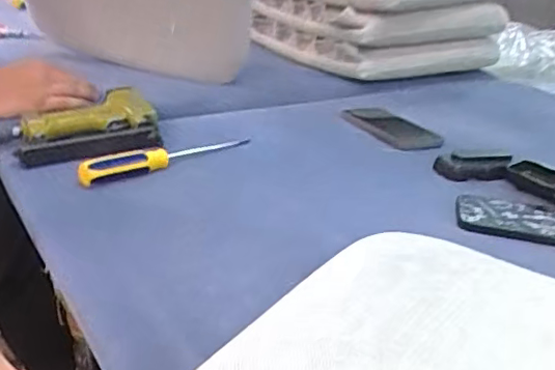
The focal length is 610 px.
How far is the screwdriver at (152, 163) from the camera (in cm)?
75.7
